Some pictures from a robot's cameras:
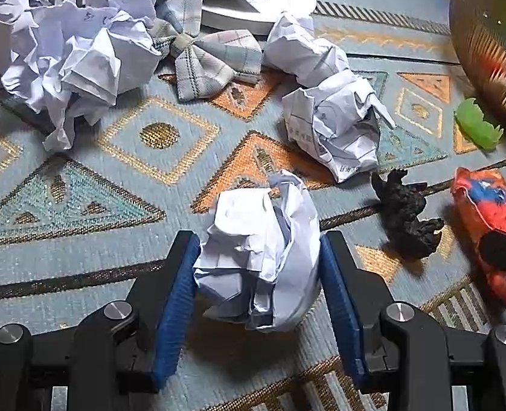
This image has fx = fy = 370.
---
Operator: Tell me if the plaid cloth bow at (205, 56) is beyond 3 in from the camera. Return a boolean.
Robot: True
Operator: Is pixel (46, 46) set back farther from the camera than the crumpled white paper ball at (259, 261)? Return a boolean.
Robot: True
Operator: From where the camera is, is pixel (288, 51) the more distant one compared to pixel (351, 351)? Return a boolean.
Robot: True
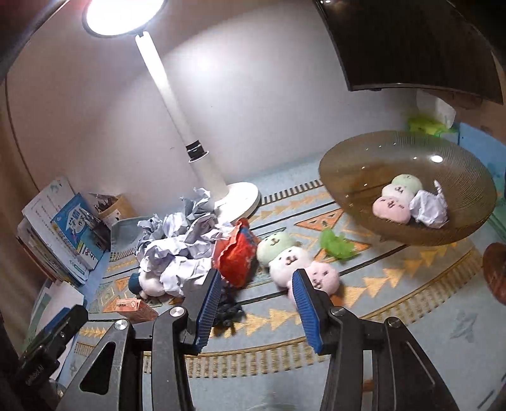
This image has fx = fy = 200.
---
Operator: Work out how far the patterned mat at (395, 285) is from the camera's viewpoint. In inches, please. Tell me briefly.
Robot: Somewhere near 6.1 in.
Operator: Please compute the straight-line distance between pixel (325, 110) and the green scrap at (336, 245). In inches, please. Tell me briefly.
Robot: approx 12.9 in
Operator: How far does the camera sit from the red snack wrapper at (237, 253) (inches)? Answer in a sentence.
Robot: The camera is 8.9 in from the red snack wrapper at (237, 253).
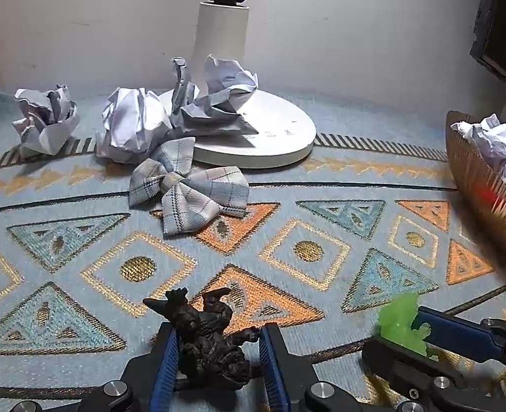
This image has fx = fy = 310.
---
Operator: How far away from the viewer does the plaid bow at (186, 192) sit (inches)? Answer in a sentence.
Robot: That's 7.1 in.
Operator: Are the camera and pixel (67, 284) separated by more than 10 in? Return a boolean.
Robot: False
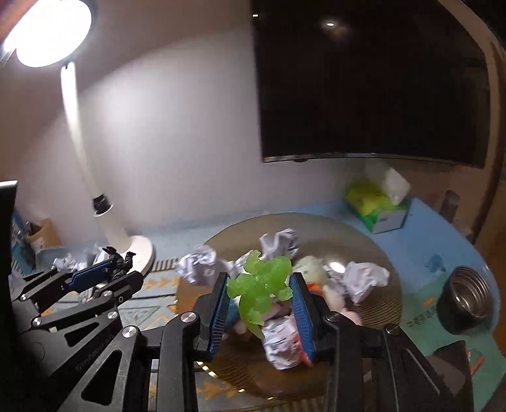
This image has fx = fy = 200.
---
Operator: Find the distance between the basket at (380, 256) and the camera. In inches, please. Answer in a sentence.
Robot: The depth is 8.6 in.
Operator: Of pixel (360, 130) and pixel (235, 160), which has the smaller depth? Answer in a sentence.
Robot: Pretty sure it's pixel (360, 130).
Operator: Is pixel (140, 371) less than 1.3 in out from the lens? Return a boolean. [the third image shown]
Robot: False
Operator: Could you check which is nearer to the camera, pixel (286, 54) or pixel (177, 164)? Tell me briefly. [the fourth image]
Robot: pixel (286, 54)
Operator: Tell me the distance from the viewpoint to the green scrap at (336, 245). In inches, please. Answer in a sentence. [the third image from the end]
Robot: I'd say 8.3 in.
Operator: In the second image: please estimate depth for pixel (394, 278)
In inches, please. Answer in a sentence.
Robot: Pixel (394, 278) sits about 6.4 in away.
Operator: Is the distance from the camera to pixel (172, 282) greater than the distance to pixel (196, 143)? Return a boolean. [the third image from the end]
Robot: False
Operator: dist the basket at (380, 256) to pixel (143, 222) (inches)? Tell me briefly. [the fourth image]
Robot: Close to 18.2 in.
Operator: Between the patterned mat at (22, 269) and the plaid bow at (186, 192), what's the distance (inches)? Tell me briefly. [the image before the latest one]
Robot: About 4.3 in apart.
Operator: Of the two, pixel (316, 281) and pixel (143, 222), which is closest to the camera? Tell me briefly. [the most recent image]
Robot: pixel (316, 281)
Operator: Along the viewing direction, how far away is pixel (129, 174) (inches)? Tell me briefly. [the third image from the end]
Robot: About 16.9 in from the camera.
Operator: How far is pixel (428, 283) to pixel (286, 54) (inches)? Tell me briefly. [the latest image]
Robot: roughly 16.4 in
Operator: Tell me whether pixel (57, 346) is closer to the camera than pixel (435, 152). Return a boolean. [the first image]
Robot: True
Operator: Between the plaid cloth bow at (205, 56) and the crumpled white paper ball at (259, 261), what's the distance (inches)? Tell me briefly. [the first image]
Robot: Looks like 5.4 in.
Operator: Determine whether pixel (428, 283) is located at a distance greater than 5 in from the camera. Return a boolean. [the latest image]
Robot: True
